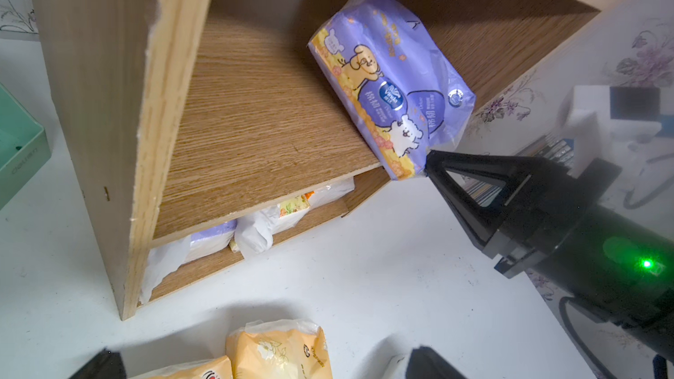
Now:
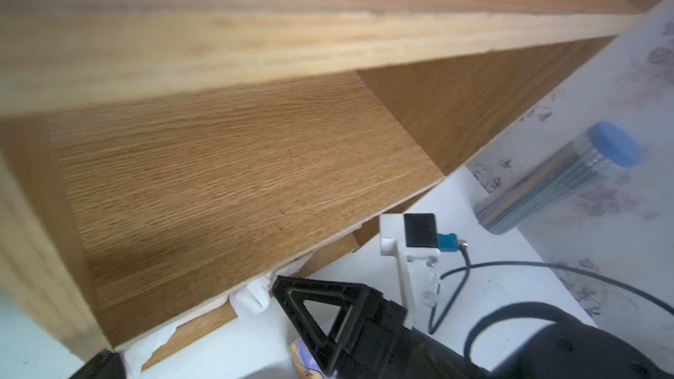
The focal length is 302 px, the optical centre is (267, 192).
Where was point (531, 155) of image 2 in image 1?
[507, 151]
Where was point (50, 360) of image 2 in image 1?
[47, 277]
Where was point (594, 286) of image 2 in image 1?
hidden
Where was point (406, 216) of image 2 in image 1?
moved
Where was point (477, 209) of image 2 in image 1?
hidden
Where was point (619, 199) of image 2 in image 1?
hidden
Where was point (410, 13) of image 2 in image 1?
out of view
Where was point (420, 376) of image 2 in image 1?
on the gripper
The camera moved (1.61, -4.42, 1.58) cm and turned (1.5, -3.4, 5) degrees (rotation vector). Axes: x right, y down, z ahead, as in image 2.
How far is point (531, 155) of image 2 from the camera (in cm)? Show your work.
In image 1: (507, 151)
Lens distortion: small
Without the rotation = (507, 151) rotated by (-1.5, 3.4, -5) degrees = (532, 135)
Shift in y = 135 − 155 = -20 px
Pixels from centre = 135 − 192 = -57 px
Depth = (focal length × move down − pixels from centre × move ahead) ÷ shift = (302 × (-4.42) − (-57) × 1.58) ÷ (-20) = (-1334.84 − (-90.06)) ÷ (-20) = -1244.78 ÷ (-20) = 62.2 cm
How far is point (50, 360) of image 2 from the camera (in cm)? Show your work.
In image 1: (47, 277)
Lens distortion: small, but non-square pixels can throw off triangulation
Depth by eye ≈ 26.8 cm
